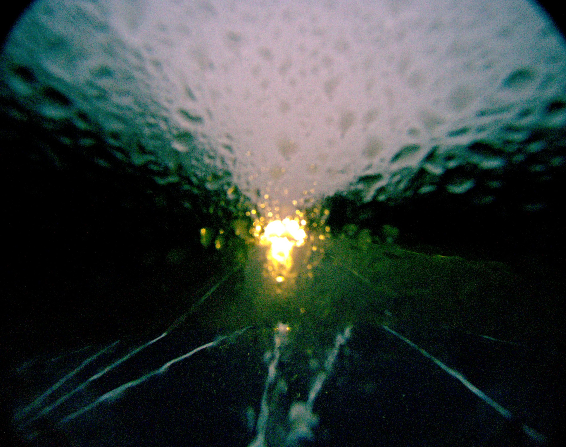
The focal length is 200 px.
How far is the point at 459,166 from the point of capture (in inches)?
574

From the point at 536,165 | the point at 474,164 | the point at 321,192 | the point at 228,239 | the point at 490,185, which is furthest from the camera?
the point at 321,192

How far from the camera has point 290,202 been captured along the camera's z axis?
10.7ft

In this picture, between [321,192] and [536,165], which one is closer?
[536,165]

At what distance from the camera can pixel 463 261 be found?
779cm

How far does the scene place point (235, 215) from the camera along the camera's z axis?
17.4 metres

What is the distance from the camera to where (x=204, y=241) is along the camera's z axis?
54.2ft

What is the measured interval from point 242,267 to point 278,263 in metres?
1.47

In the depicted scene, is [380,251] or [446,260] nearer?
[446,260]

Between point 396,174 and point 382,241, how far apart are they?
8.19 metres

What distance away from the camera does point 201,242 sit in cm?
1524

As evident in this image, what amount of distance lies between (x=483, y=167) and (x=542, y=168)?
2.21 metres

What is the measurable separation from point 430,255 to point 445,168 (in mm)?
8675

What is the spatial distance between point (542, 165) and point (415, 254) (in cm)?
664

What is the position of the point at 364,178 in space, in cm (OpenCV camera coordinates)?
(1141, -671, 2809)

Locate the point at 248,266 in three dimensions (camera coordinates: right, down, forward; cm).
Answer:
(-147, 166, 814)

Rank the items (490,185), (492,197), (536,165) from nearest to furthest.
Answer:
1. (536,165)
2. (492,197)
3. (490,185)

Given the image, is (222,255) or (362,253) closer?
(362,253)

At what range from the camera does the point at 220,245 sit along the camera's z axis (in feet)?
59.0

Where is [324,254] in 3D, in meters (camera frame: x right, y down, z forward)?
(2.17, 1.55, 10.61)

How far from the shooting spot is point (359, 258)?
9.37 metres

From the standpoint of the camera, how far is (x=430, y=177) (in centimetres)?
1592

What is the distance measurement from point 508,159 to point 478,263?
24.9 ft
